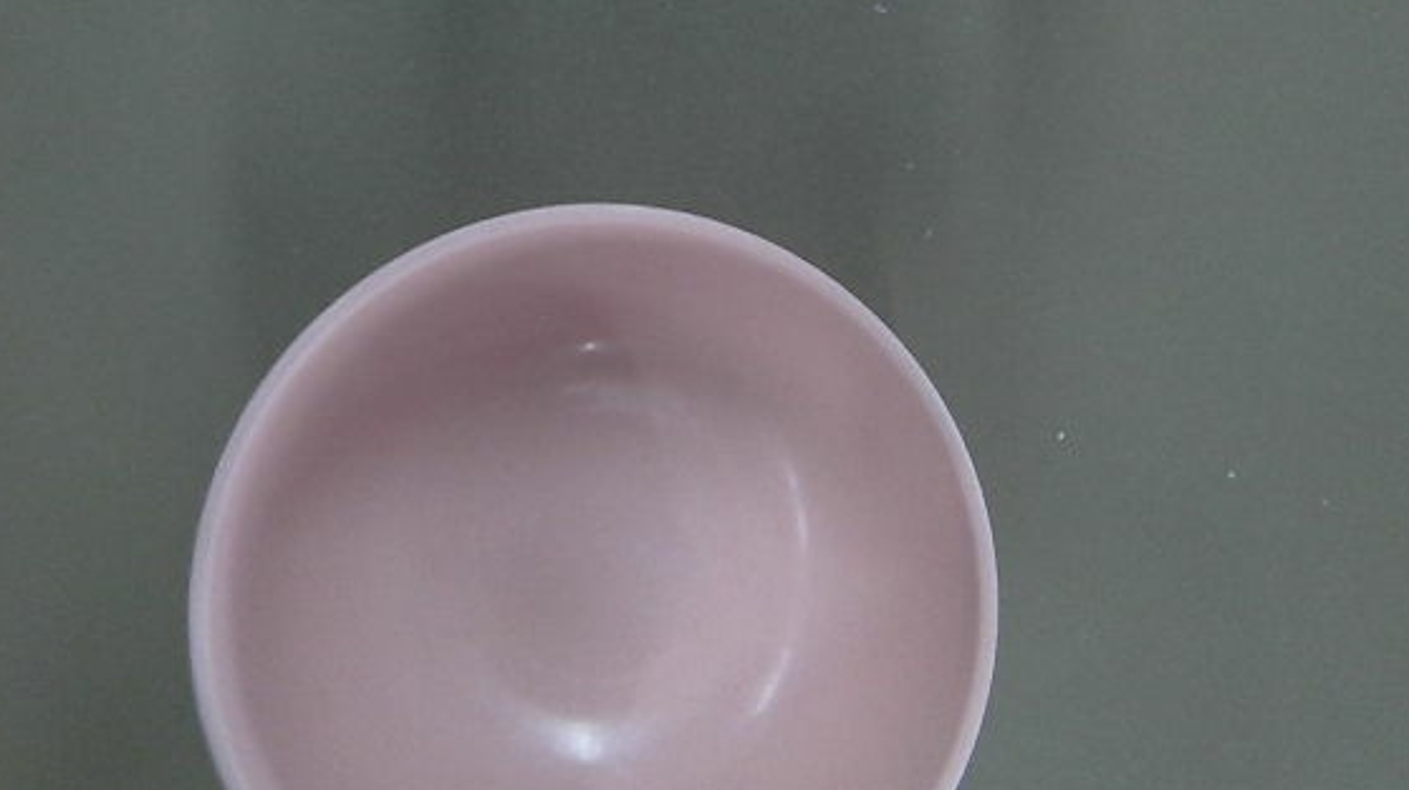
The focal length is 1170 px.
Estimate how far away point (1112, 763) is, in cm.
23.9
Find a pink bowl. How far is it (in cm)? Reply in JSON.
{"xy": [592, 576], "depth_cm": 22.6}
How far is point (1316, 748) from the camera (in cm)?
24.2
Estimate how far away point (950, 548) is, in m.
0.187
